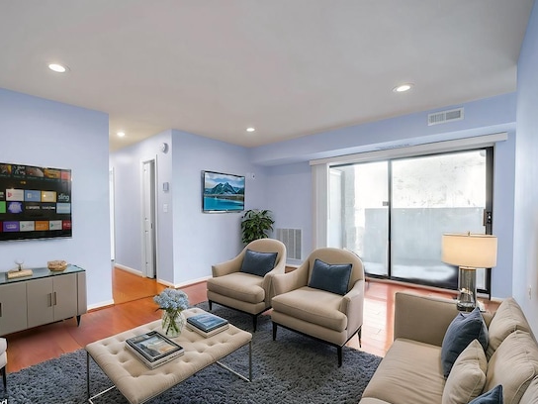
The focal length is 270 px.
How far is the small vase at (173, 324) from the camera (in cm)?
206.0
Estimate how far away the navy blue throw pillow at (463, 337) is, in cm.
148.9
